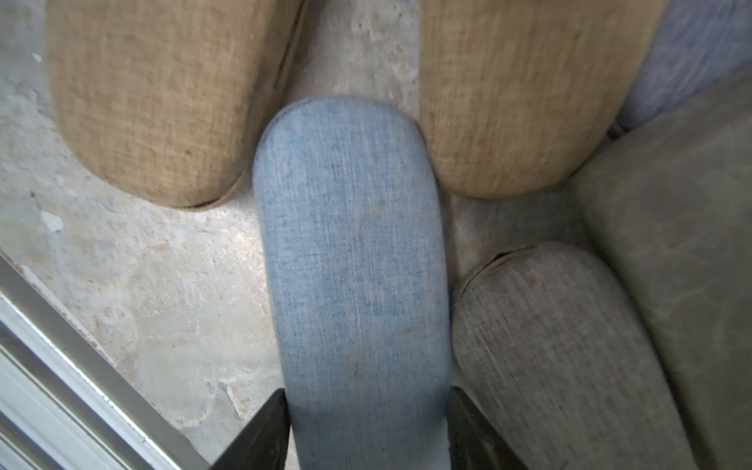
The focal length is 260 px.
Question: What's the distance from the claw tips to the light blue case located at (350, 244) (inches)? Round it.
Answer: 2 inches.

